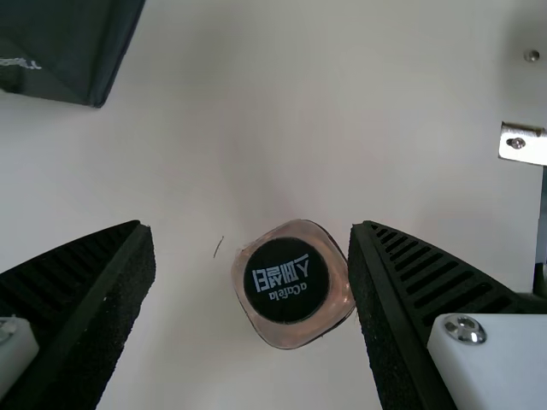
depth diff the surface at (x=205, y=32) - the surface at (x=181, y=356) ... 0.081 m
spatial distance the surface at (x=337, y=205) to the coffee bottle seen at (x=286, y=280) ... 0.183 m
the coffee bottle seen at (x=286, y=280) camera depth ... 0.149 m
